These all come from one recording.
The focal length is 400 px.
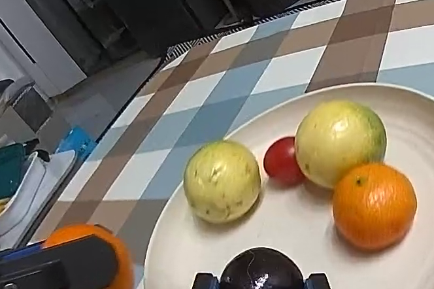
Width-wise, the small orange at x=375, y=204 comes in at 4.1 cm.
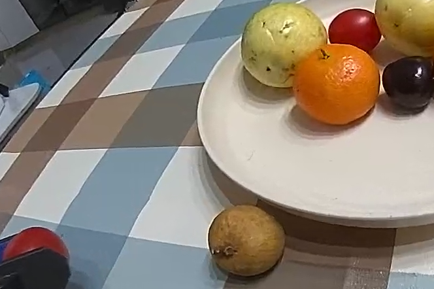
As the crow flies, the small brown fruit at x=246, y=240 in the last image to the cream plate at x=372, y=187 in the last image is 6.0 cm.
